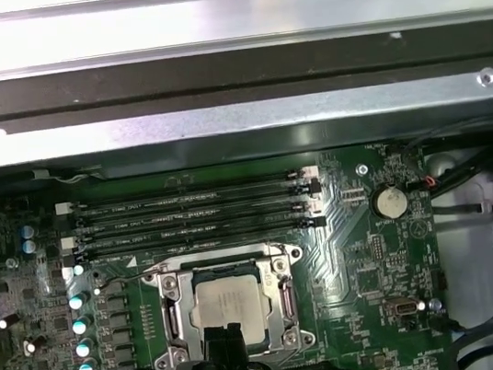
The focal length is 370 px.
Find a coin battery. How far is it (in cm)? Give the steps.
Position in the image: (387, 200)
Endpoints: (372, 202), (407, 202)
Size in the image = 407 - 372 = 35 px
Real size ~ 2.3 cm
Distance from the camera = focal length * real size / size in the image = 370 * 2.3 / 35 = 24.3 cm
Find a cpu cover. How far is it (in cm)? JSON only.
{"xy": [278, 255], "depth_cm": 22.9}
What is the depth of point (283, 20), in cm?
26.2
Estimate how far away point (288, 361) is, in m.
0.23
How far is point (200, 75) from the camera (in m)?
0.08
